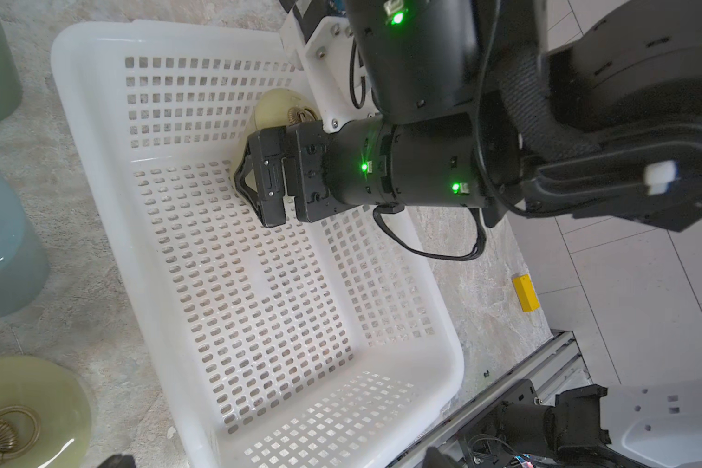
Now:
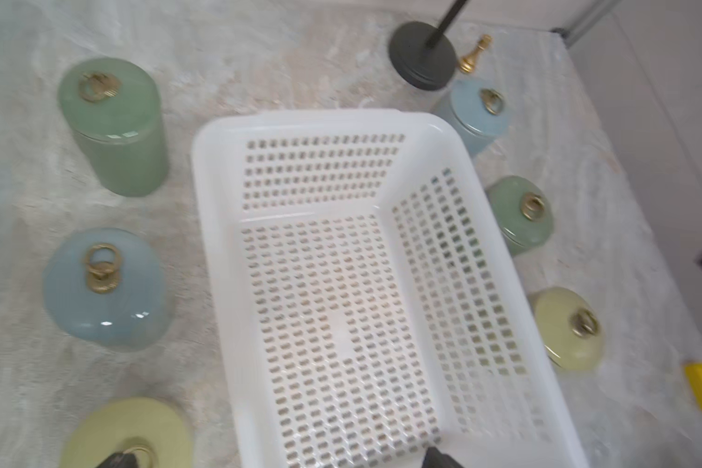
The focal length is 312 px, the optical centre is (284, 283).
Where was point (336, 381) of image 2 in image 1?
[257, 321]
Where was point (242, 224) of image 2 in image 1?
[133, 165]
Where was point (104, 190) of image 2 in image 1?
out of view
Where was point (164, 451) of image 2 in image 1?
[55, 410]
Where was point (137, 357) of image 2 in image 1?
[7, 324]
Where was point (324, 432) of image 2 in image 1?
[251, 370]
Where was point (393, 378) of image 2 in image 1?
[309, 309]
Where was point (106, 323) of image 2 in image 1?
out of view
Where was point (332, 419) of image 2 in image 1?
[257, 357]
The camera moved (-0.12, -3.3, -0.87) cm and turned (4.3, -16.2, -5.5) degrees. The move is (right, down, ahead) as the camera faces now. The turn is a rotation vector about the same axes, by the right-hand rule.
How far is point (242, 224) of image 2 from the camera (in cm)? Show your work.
Match in image 1: (133, 165)
Lens distortion: small, but non-square pixels can throw off triangulation
Depth ≈ 33.9 cm
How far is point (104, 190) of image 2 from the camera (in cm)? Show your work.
Match in image 1: out of view, so can't triangulate
Depth ≈ 32.0 cm
